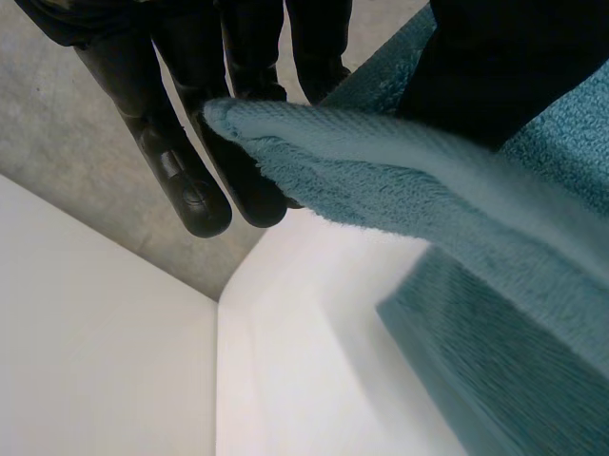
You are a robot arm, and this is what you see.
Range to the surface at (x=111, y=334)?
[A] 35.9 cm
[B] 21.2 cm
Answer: A
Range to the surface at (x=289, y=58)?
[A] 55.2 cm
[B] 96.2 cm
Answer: A
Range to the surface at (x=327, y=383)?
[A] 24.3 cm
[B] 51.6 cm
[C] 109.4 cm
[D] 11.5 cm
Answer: A
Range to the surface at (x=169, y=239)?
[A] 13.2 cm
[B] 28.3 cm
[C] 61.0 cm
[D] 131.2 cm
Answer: C
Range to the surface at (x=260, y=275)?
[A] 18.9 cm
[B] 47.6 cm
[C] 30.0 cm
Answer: B
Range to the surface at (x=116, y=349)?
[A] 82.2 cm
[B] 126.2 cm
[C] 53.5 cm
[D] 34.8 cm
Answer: D
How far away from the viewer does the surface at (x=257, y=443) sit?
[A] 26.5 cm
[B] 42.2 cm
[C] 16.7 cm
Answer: A
